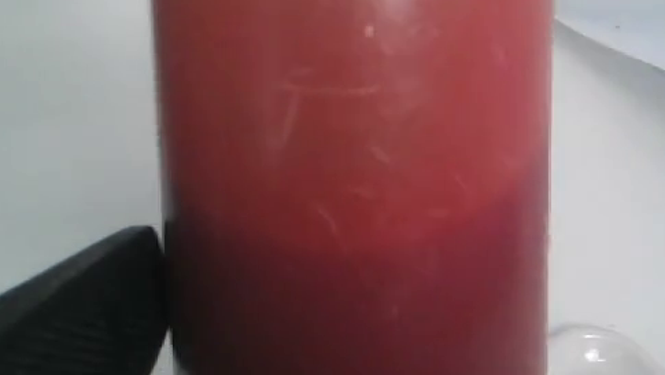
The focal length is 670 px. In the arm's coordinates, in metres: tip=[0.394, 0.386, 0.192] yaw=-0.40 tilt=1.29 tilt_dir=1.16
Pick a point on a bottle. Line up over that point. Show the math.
Bottle: at (353, 92)
Where the gripper would land: (440, 311)
Gap right in the image ≈ -0.015 m
Gap up in the image ≈ -0.004 m
Image right, in the arm's axes = (cos(yaw), sin(yaw)) = (cos(-0.40), sin(-0.40)) = (0.921, -0.389)
Image up, in the arm's axes = (-sin(yaw), cos(yaw)) = (0.389, 0.921)
Move = gap right × image right + gap up × image up = -0.015 × (0.921, -0.389) + (-0.004) × (0.389, 0.921) = (-0.015, 0.002) m
Target = tip + move = (0.394, 0.386) + (-0.015, 0.002) = (0.379, 0.388) m
Distance to move = √((-0.015)² + 0.002²) = 0.015 m
Lined up already (within 0.02 m)? 0.015 < 0.02, so yes
